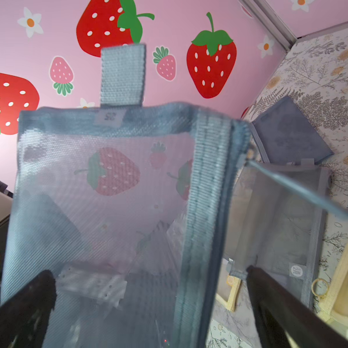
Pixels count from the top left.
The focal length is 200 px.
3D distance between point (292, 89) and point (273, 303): 0.598 meters
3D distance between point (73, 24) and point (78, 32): 0.021 meters
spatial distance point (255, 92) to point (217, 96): 0.140 meters
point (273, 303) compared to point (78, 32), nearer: point (273, 303)
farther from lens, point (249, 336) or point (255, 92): point (255, 92)
